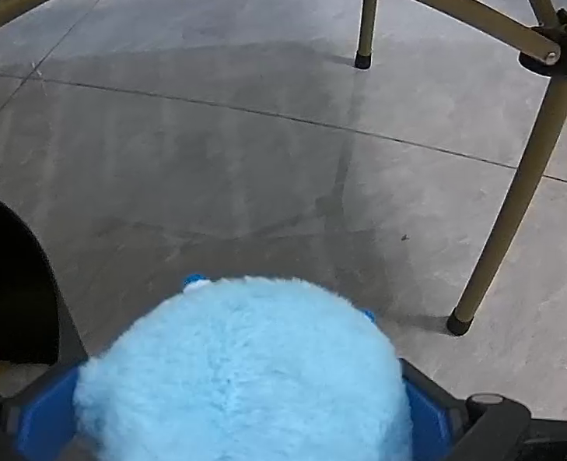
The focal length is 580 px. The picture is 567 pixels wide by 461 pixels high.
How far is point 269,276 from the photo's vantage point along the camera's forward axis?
1.893ft

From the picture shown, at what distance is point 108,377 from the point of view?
4.53 inches

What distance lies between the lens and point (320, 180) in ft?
2.18

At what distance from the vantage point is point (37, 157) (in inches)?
26.28

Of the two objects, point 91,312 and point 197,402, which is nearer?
point 197,402

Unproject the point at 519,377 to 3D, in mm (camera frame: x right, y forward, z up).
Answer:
(231, 518, -141)

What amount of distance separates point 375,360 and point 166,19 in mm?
864

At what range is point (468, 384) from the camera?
51.2 centimetres

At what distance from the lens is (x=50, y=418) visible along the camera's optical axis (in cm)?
10.4

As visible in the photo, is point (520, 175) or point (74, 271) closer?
point (520, 175)

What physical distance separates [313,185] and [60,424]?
1.853 feet

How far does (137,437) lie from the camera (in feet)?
0.34

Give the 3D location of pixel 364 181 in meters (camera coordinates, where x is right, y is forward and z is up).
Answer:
(0.094, 0.668, 0.057)

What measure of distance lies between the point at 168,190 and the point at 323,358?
0.55 meters

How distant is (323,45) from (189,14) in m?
0.23

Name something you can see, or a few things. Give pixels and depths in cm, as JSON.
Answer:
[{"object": "floor", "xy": [390, 153], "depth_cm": 69.8}, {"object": "counter leg", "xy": [530, 169], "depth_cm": 37.9}, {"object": "fluffy blue plush toy", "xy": [243, 387], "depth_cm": 11.0}]

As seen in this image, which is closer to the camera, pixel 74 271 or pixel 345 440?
pixel 345 440

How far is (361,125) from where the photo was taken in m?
0.73
